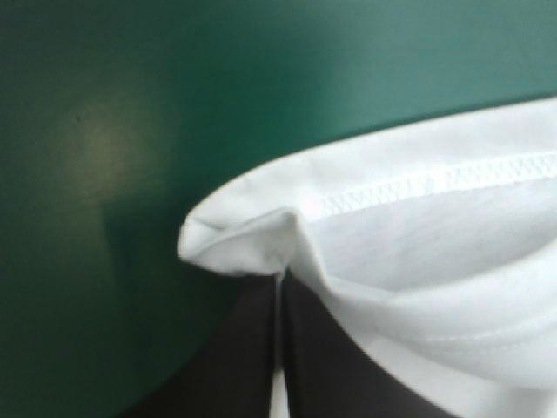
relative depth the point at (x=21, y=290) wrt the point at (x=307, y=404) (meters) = 0.066
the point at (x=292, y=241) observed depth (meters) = 0.114
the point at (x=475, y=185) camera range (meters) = 0.115
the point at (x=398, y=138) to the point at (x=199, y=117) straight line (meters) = 0.051
